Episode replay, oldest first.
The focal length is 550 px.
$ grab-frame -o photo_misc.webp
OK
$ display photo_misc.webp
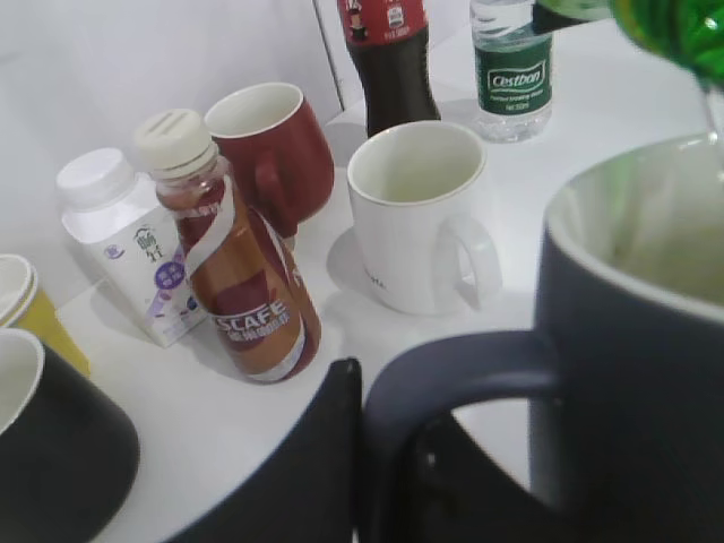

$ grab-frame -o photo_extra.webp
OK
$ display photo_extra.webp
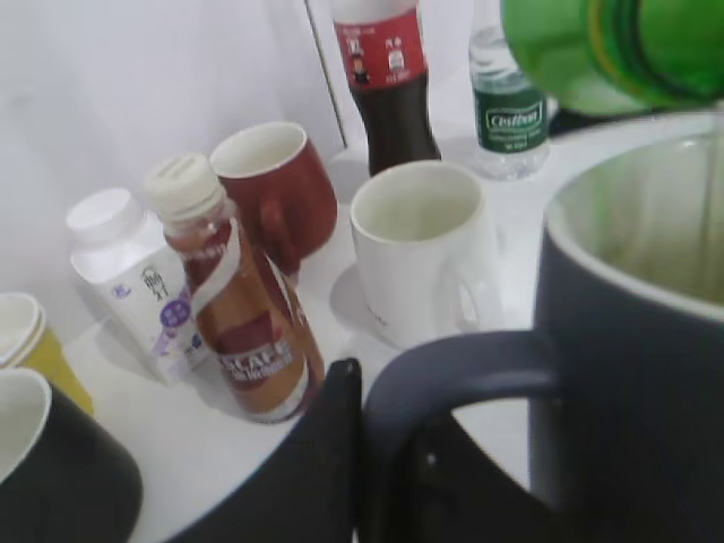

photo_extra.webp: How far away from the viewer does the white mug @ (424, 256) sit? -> About 29.8 centimeters.
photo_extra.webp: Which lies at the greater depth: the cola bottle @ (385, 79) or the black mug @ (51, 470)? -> The cola bottle.
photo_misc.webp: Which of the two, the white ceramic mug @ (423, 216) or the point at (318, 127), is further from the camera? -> The point at (318, 127).
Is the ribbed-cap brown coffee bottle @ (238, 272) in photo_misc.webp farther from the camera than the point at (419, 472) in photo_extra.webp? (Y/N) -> Y.
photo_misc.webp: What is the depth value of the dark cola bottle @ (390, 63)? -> About 40.1 centimeters.
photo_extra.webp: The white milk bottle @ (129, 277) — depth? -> About 32.7 centimeters.
